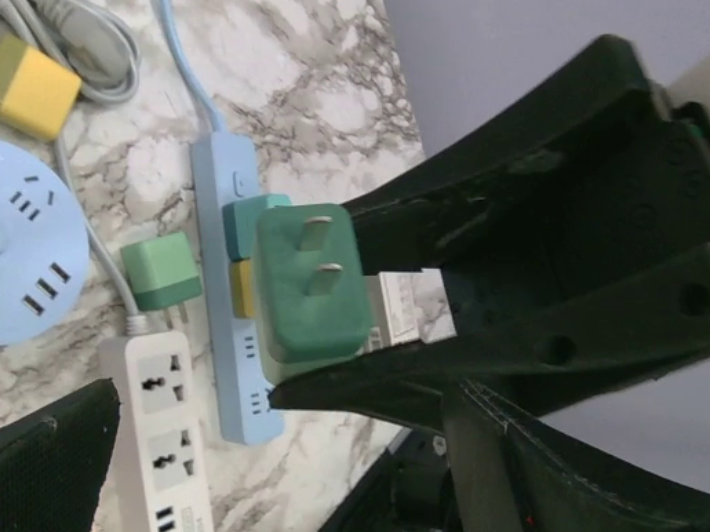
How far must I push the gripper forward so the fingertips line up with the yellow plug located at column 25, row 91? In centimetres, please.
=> 22 cm.
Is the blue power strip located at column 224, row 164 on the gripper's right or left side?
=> Left.
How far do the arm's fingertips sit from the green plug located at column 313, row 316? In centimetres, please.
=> 2 cm.
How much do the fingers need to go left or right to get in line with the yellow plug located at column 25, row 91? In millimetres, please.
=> Left: 143 mm.
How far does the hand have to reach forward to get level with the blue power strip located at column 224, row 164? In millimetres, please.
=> 281 mm.
